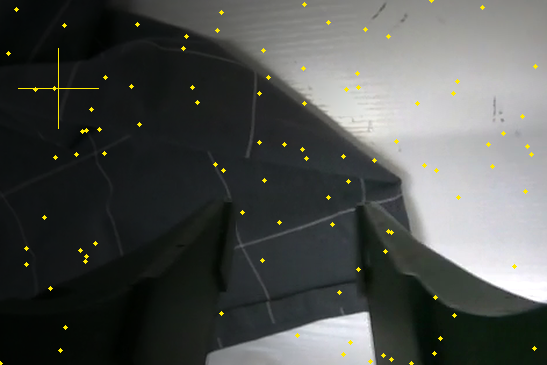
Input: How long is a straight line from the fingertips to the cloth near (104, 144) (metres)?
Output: 0.219 metres
